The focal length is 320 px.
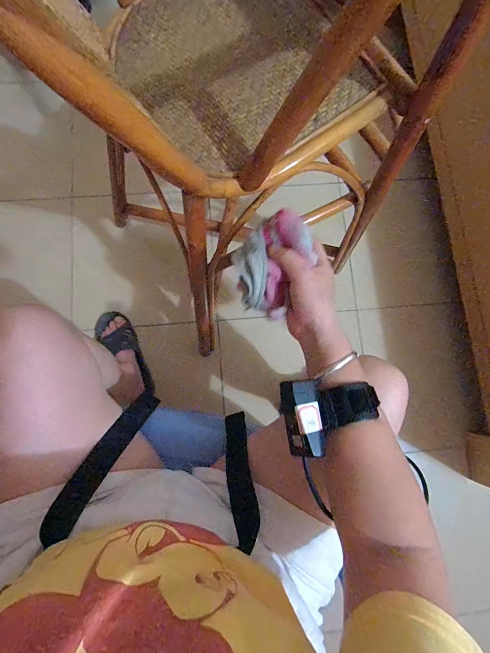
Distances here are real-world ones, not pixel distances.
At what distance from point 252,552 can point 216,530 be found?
0.150 feet

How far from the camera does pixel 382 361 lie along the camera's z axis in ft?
1.26

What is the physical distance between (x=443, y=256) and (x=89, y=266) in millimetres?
983

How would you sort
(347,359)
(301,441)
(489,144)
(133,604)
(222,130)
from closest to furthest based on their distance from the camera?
1. (133,604)
2. (301,441)
3. (347,359)
4. (222,130)
5. (489,144)

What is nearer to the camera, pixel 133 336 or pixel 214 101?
pixel 214 101

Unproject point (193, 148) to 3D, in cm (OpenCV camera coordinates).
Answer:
(-5.9, -20.2, 36.0)

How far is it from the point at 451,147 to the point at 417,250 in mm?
267

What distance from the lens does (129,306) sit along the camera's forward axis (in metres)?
0.86

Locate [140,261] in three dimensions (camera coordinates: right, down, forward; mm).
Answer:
(-289, -179, 874)

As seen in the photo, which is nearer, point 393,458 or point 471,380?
point 393,458

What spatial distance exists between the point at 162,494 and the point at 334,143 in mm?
457

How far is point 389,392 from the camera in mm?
378

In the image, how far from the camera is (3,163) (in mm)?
1102

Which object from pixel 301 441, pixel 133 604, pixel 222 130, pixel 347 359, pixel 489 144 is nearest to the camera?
pixel 133 604

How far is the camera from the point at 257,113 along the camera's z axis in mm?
359

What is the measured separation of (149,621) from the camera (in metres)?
0.20

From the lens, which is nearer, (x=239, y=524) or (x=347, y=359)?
(x=347, y=359)

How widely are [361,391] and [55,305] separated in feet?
2.75

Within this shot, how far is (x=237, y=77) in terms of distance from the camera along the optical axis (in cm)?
35.9

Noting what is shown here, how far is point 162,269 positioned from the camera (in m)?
0.87

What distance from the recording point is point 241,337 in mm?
823

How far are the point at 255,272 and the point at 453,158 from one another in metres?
0.77

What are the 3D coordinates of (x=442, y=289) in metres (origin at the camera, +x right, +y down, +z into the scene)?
(0.554, -0.103, 0.900)
